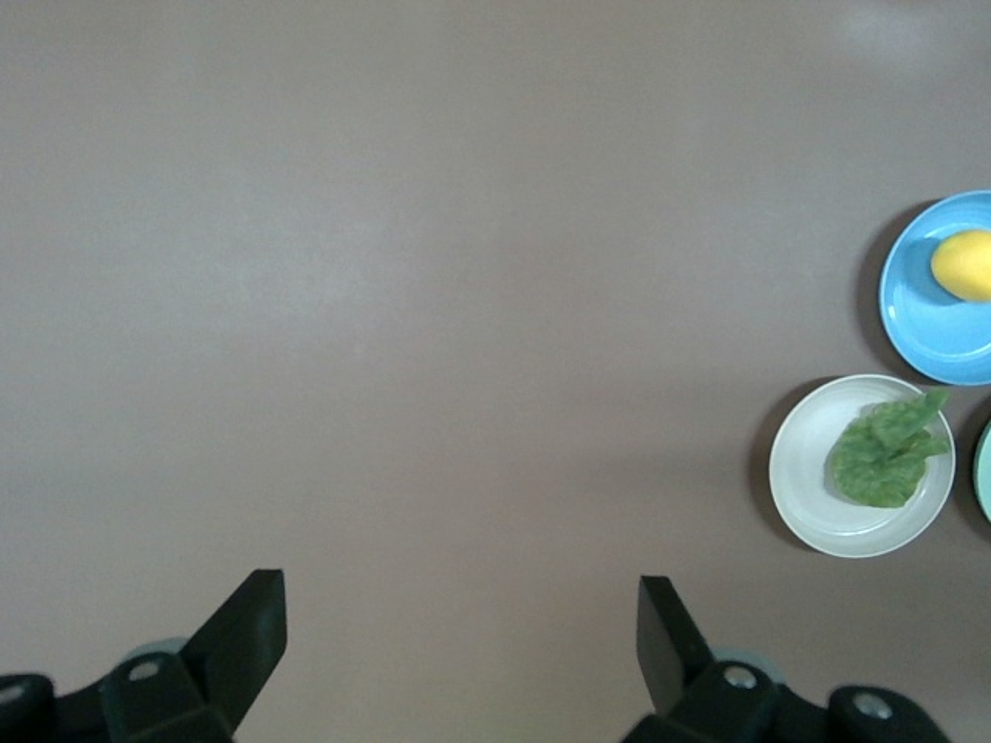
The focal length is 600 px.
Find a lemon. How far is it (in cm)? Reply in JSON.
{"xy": [963, 265], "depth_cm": 57.3}
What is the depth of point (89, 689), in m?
0.11
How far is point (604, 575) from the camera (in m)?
0.66
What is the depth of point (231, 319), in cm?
62.9
